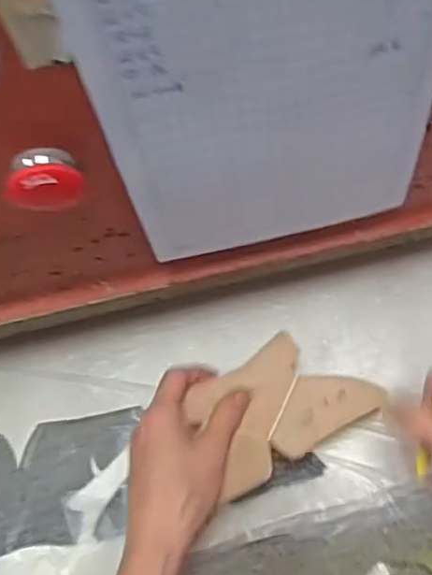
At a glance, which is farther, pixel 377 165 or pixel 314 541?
pixel 314 541

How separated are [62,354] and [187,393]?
149 mm

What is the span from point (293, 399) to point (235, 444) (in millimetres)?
58

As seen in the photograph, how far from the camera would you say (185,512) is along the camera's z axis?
0.425m

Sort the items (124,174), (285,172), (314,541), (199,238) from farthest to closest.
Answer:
1. (314,541)
2. (199,238)
3. (285,172)
4. (124,174)

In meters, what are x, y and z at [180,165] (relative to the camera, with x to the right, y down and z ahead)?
(-0.020, -0.073, 0.346)

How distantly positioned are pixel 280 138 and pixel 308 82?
4.6 centimetres

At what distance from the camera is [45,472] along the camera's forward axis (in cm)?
55.0

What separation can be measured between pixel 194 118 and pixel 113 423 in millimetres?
330

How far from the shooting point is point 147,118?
307mm

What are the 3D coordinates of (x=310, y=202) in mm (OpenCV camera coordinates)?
(69, -62, 418)

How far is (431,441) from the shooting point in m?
0.417

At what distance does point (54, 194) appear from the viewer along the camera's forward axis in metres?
0.339

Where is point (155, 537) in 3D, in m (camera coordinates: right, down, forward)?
(-0.034, 0.156, 0.418)

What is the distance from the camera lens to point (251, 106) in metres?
0.313

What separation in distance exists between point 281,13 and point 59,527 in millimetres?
446

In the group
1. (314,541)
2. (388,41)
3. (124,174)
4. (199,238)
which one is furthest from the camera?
(314,541)

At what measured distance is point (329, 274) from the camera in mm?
589

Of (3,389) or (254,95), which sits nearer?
(254,95)

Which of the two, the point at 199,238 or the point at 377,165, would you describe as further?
the point at 199,238

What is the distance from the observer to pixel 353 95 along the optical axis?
321 mm

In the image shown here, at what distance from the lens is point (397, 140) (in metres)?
0.362

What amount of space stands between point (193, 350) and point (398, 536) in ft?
0.759
